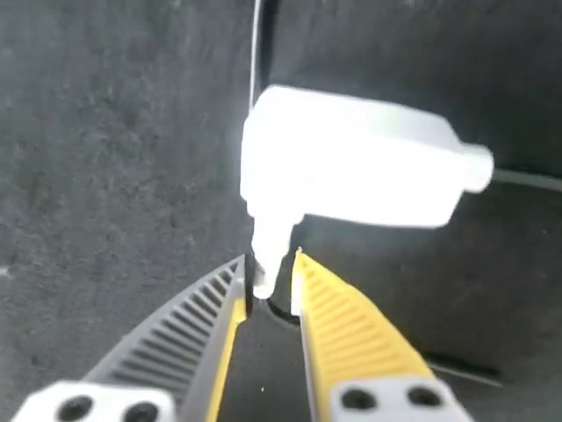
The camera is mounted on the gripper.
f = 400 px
| depth reading for the surface at 76,336 | 181 mm |
| shallower of the surface at 190,72 and the surface at 552,275 | the surface at 190,72 |
| the surface at 212,73 camera depth | 104 mm |
| the surface at 527,303 z-depth | 146 mm |
| the surface at 87,94 z distance from camera | 111 mm |
